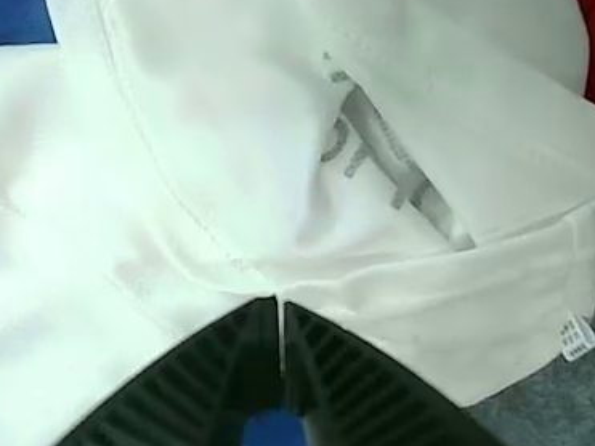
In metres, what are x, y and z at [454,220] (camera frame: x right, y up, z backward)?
(0.038, 0.001, -0.176)

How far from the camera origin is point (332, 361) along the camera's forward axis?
4.48 inches

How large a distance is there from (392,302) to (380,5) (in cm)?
7.3

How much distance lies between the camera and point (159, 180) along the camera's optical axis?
7.27 inches

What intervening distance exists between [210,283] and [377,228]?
0.159 ft

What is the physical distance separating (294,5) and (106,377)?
0.11 meters

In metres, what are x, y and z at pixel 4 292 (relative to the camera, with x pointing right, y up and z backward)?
(-0.081, -0.019, -0.203)

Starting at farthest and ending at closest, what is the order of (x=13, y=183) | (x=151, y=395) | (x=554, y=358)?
1. (x=554, y=358)
2. (x=13, y=183)
3. (x=151, y=395)

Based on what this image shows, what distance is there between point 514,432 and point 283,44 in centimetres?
15.4

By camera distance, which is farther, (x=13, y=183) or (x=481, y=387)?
(x=481, y=387)

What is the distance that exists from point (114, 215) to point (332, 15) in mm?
77

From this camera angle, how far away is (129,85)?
17.9 cm

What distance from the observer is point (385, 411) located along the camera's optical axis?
0.10 meters

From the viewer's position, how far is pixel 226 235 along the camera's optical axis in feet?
0.61

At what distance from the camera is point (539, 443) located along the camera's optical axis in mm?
244

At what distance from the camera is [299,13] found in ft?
0.57

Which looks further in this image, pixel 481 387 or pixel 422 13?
pixel 481 387

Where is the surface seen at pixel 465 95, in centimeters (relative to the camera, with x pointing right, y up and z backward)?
(3.9, 3.0, -16.7)

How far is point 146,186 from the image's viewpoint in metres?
0.19

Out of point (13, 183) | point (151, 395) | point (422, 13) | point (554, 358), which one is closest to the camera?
point (151, 395)

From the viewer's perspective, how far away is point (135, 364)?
0.667ft

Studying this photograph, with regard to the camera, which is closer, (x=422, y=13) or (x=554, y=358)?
(x=422, y=13)

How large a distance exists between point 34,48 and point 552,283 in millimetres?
147
